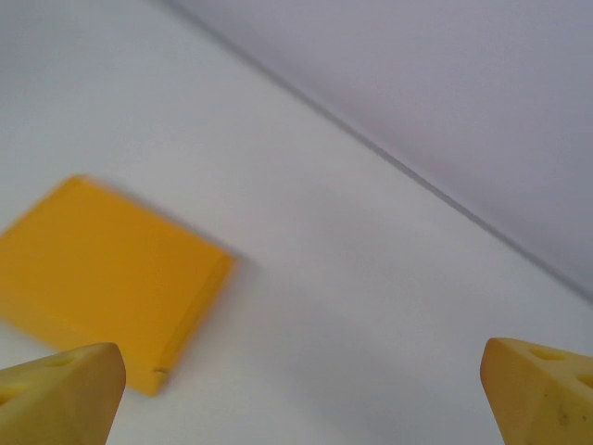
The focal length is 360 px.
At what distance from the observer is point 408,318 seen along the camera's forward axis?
0.363m

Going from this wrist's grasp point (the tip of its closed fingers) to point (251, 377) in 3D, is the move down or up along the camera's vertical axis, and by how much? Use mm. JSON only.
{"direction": "down", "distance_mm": 87}

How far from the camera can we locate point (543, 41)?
35.4cm

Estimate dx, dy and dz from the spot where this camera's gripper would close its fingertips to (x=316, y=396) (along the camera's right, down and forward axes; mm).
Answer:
(14, 105, 198)

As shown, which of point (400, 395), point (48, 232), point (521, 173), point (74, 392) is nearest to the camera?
point (74, 392)

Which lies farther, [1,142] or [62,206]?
[1,142]

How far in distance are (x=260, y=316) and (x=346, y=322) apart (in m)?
0.082

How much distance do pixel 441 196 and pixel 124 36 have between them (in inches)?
18.36

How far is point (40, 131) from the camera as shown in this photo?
341 mm

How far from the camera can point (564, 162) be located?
1.333 feet

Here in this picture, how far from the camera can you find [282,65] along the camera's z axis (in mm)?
522

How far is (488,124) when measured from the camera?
1.397ft

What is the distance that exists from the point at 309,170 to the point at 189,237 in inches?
7.39

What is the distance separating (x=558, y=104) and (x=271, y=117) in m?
0.321

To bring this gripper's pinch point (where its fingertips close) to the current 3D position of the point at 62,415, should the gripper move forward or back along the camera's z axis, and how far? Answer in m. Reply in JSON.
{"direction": "back", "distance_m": 0.022}

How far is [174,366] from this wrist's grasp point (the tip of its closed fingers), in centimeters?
21.1

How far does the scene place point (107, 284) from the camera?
252 millimetres

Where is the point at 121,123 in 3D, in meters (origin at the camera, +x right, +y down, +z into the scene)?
(-0.186, -0.103, 0.378)

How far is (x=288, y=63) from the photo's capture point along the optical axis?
51.6 centimetres

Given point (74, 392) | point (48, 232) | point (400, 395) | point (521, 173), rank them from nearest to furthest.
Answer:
point (74, 392)
point (48, 232)
point (400, 395)
point (521, 173)

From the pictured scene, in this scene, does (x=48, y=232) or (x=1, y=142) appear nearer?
(x=48, y=232)

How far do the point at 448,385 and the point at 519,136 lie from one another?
0.288m

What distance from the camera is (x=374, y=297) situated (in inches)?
14.35

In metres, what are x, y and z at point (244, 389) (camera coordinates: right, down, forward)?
(-0.042, 0.129, 0.276)

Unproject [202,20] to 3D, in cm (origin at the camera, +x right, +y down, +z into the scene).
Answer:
(-14.4, -30.1, 53.8)

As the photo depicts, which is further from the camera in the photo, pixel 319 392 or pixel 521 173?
pixel 521 173

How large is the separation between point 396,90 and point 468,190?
0.165m
